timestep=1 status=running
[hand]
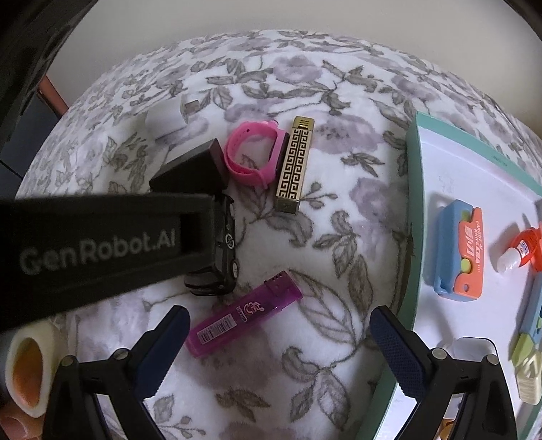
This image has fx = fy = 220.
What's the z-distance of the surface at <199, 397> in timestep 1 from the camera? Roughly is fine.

4in

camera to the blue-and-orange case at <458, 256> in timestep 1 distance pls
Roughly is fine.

4in

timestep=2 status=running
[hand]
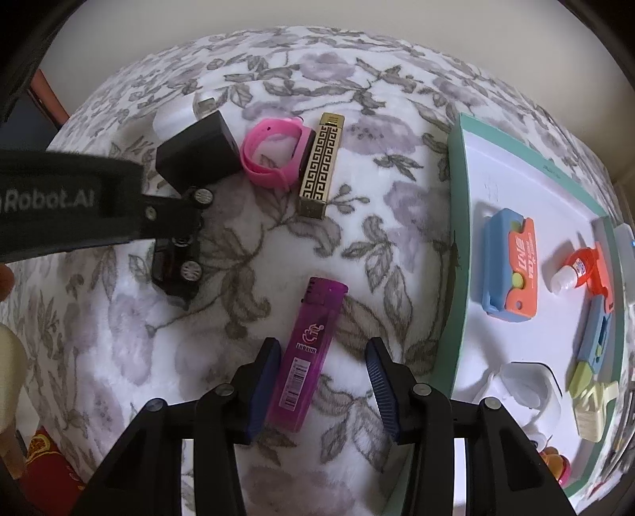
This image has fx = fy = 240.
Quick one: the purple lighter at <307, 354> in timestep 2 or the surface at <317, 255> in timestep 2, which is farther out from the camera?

The surface at <317, 255> in timestep 2

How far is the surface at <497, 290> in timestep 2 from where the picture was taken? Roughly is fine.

4in

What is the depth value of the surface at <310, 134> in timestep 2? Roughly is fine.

6in

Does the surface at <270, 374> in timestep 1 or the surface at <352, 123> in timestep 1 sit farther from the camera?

The surface at <352, 123> in timestep 1

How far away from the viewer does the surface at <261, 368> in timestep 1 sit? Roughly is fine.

4in

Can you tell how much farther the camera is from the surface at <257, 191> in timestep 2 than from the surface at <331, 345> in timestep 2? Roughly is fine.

1in

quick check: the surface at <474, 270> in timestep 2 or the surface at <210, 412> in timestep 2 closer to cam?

The surface at <210, 412> in timestep 2

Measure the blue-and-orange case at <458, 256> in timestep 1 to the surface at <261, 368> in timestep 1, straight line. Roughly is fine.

6in

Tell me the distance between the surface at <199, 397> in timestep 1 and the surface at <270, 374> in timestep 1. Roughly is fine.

2in

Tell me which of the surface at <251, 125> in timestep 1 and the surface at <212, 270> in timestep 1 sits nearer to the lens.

The surface at <212, 270> in timestep 1

